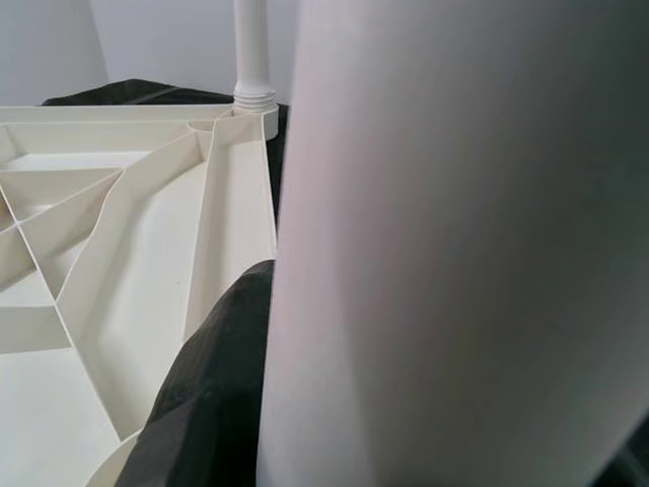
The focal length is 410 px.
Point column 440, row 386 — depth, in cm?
6cm
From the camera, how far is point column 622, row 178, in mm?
44mm
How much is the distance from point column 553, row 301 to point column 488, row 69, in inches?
1in
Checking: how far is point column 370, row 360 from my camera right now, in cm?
6cm
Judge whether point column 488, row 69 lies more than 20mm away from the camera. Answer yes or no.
yes
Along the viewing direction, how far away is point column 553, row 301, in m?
0.05m
